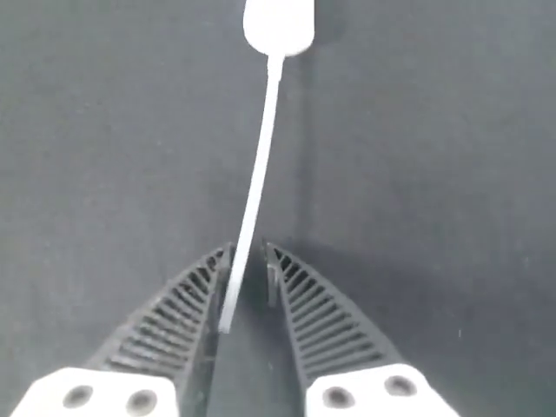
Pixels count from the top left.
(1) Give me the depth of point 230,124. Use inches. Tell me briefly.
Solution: Point 230,124 has a depth from the camera of 5.4 in.
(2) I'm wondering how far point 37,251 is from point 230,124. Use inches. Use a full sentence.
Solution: The vector from point 230,124 to point 37,251 has a length of 3.1 in.
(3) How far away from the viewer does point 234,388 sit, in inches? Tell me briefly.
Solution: The z-distance from the camera to point 234,388 is 4.7 in.
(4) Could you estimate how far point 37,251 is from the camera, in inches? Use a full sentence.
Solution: From the viewpoint of this photo, point 37,251 is 5.3 in away.
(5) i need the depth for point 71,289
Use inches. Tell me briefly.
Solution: The camera depth at point 71,289 is 5.2 in.
